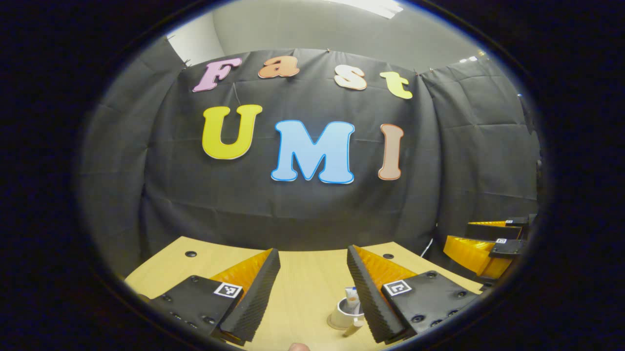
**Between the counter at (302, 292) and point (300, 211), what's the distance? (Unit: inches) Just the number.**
14.5

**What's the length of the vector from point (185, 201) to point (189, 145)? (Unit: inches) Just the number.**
12.1

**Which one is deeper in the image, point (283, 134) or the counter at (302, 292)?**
point (283, 134)

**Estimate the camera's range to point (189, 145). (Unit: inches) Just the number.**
21.8

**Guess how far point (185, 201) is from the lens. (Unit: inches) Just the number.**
22.5

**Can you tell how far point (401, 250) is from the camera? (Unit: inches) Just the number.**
22.5

